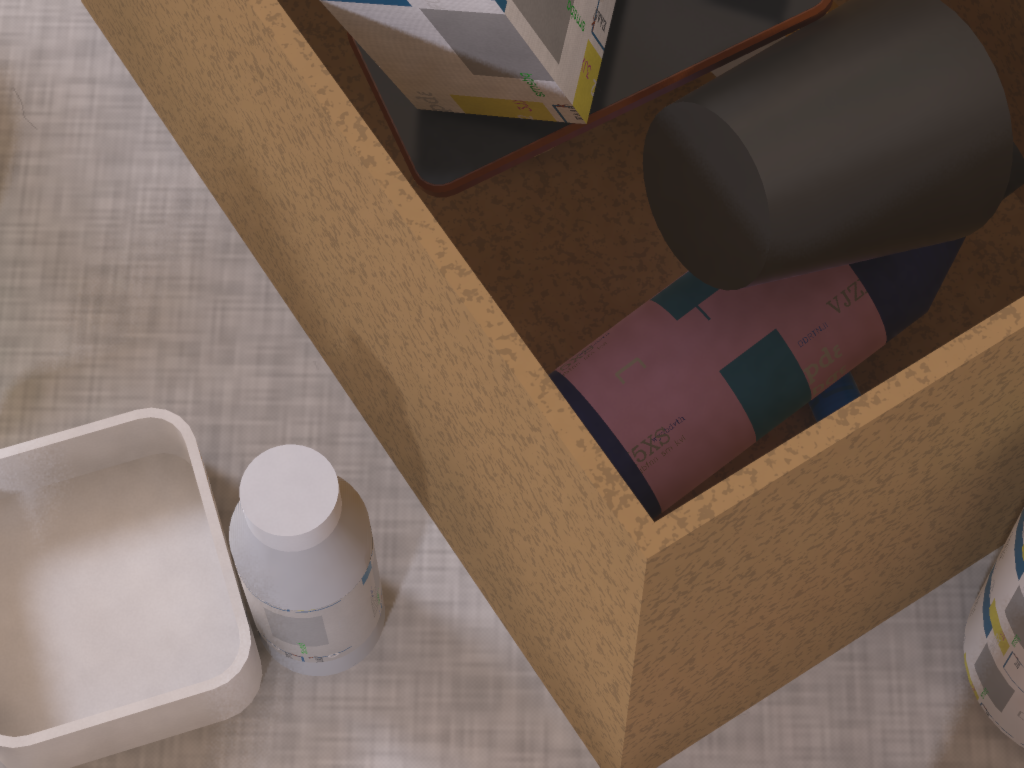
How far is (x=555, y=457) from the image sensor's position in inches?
23.12

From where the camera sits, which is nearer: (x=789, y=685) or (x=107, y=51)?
(x=789, y=685)

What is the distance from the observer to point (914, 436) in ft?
1.999

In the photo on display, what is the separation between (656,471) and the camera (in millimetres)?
745

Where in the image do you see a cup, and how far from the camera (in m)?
(833, 147), 0.663 m

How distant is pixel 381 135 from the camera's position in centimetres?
86.4

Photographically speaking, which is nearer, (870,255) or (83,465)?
(870,255)

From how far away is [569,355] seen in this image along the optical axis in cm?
82.3

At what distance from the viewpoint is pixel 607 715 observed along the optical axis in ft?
2.307

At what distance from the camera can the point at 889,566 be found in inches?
28.27

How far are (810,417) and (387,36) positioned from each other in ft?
0.789

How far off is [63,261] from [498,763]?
25.2 cm

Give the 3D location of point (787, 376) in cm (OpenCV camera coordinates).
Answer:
(9.2, -0.2, 75.1)

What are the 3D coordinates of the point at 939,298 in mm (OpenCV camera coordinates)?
(157, -31, 832)

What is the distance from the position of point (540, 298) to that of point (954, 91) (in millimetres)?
205

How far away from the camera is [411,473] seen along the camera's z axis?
788 millimetres

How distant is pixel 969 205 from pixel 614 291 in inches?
6.84

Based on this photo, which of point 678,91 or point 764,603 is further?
point 678,91
